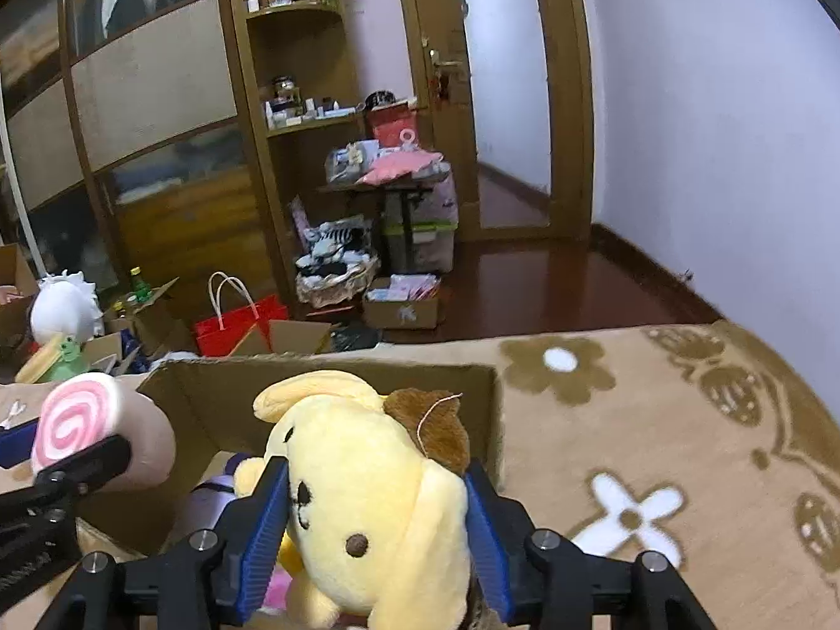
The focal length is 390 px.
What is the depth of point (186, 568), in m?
0.062
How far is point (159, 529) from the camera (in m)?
0.253
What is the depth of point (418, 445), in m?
0.123
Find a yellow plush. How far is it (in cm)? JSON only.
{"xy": [374, 542], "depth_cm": 9.4}
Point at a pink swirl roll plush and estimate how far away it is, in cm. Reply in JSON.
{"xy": [90, 407], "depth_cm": 14.7}
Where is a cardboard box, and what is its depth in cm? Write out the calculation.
Pixel: (419, 315)
Opposite edges: (363, 312), (438, 311)
Span in pixels = √((438 - 363)² + (312 - 311)²) = 75 px
Real span ≈ 23.6 cm
Distance = focal length · real span / span in pixels = 390 · 23.6 / 75 = 122.7 cm
